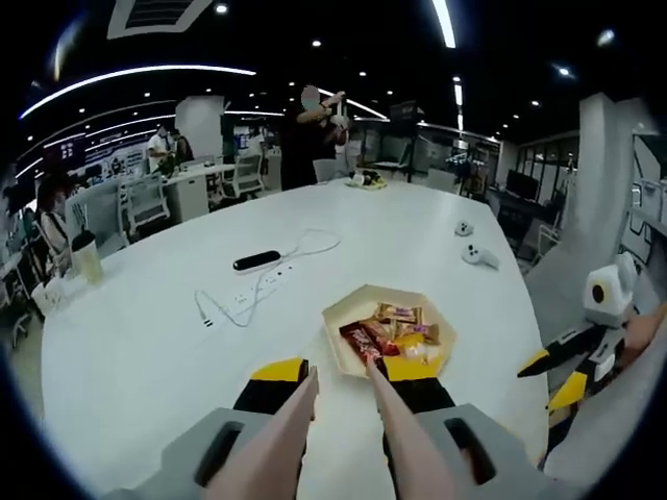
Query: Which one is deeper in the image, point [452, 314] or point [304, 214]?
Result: point [304, 214]
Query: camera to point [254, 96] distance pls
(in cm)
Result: 414.8
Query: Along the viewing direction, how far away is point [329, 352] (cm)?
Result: 30.3
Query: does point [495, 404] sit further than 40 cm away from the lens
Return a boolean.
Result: False
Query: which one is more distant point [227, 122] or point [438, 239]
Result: point [227, 122]
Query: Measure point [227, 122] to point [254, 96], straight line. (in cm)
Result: 193.8
